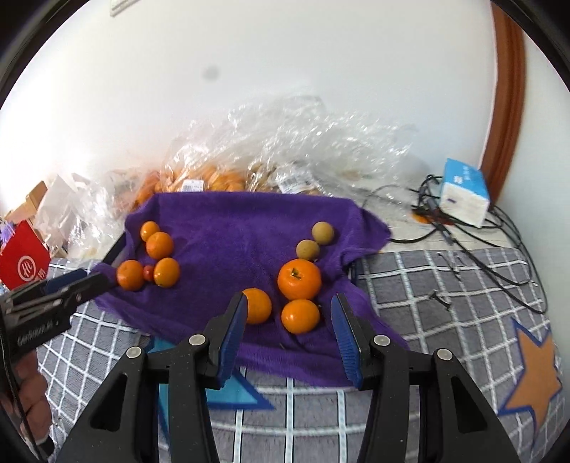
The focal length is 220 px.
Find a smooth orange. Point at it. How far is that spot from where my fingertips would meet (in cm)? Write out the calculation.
Where the fingertips would meet: pixel (290, 303), depth ≈ 12.9 cm
Smooth orange: pixel (299, 315), depth ≈ 17.6 cm
Forward = object depth − fingertip depth = 17.6 − 12.9 = 4.7 cm
Right of the fingertips ≈ 0.8 cm
Down from the fingertips ≈ 2.4 cm
Distance = √(forward² + right² + down²) = √(4.7² + 0.8² + 2.4²) = 5.3 cm
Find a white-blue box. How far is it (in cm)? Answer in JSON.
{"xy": [464, 196], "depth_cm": 25.8}
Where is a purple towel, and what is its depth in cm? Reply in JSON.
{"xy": [234, 242], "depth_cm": 27.6}
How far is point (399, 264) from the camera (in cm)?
23.1
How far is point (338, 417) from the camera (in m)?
0.132
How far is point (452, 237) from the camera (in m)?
0.251
